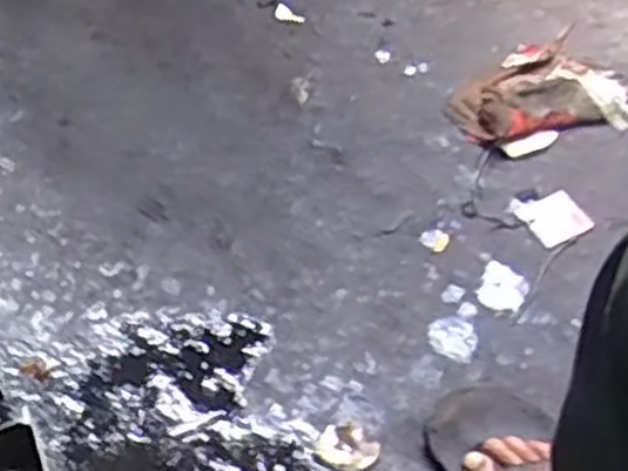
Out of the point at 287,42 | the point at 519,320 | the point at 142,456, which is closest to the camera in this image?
the point at 142,456

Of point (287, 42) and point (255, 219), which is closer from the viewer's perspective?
point (255, 219)

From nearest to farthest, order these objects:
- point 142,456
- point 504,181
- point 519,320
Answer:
point 142,456 → point 519,320 → point 504,181

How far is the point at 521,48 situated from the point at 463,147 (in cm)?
19.2

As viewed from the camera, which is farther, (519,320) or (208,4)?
(208,4)

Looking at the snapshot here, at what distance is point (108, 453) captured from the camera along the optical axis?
84.6 centimetres

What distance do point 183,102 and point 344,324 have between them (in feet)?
1.26

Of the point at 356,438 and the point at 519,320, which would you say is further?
the point at 519,320

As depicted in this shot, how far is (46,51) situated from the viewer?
121.9cm

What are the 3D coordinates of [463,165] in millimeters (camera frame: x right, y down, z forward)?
(174, -82, 1103)

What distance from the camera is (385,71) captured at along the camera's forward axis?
1.21 metres

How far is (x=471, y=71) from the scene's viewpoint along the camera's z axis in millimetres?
1218

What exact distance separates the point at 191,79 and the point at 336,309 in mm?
404

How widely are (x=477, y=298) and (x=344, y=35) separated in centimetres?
44.1

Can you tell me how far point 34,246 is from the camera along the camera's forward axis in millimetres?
1007

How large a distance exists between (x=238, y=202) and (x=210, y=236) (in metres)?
0.06

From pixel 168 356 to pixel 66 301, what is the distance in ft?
0.45

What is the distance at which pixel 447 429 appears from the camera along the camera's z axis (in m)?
0.86

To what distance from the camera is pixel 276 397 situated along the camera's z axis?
89.5 cm

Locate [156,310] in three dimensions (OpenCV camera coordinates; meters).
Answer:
(-0.166, 0.079, 0.957)

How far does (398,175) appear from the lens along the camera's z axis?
109.2 centimetres

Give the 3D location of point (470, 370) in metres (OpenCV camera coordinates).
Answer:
(0.155, 0.135, 0.922)

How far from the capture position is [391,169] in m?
1.10
